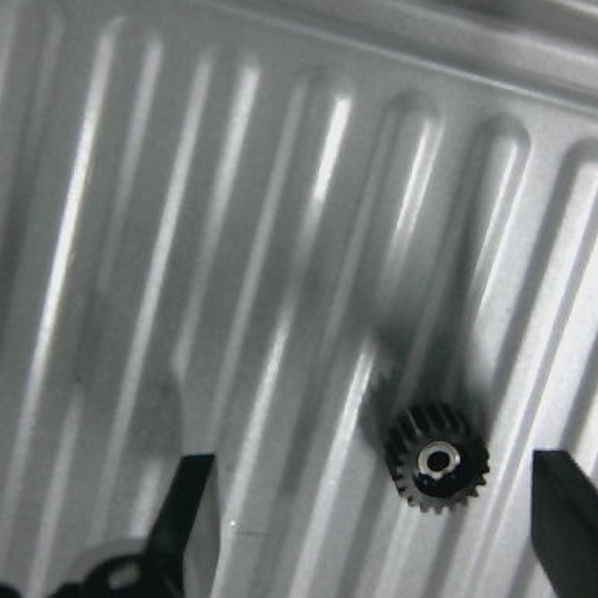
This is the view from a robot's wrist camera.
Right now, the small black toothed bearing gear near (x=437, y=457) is 1.6 centimetres from the gripper tips.
